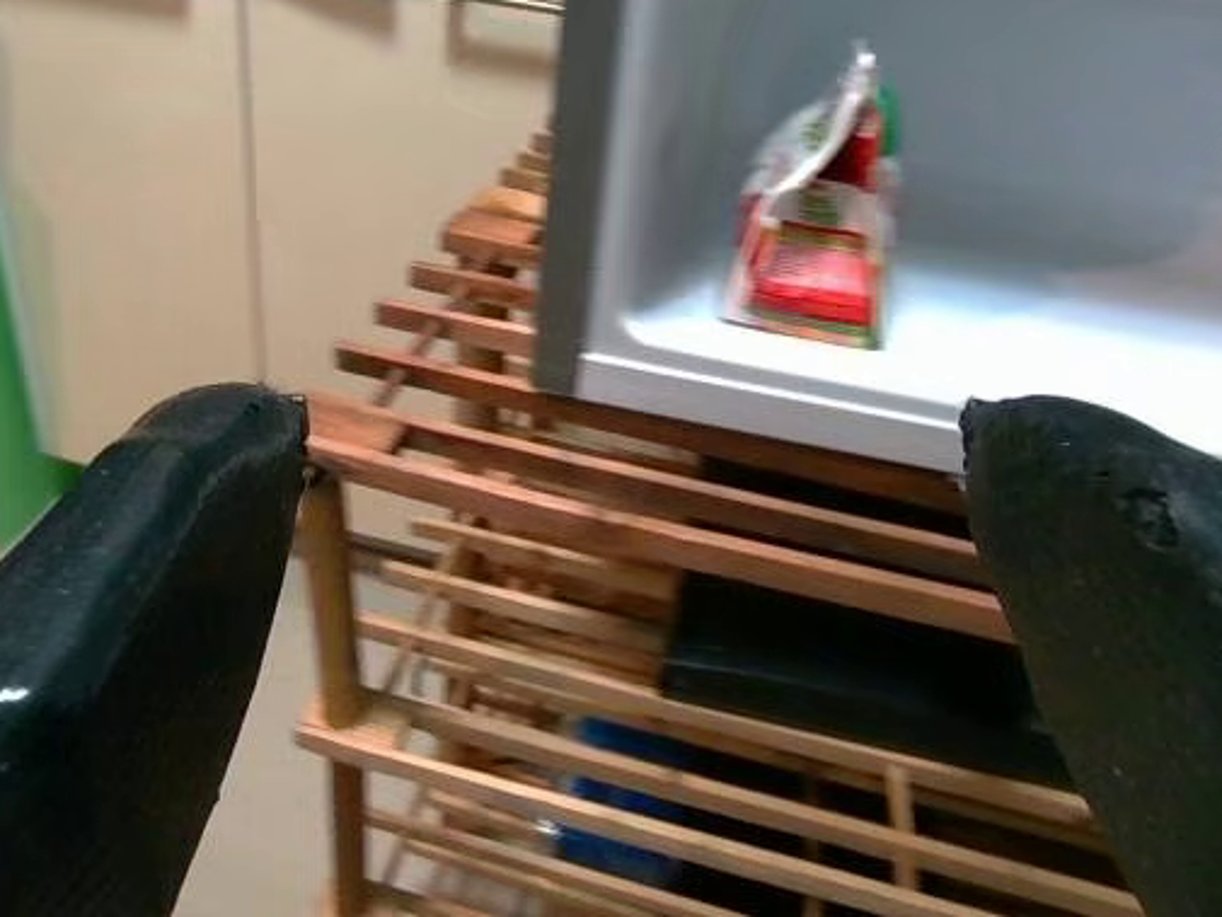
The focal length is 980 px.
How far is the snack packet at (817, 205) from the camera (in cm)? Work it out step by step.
Actual size ≈ 10.3 cm
Opposite edges: (802, 337), (832, 89)
Size in the image = sqrt((832 - 802)^2 + (337 - 89)^2) = 250 px
Distance from the camera = focal length * actual size / size in the image = 980 * 10.3 / 250 = 40.4 cm
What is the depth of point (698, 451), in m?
0.420
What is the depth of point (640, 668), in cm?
55.8
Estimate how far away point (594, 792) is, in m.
0.502
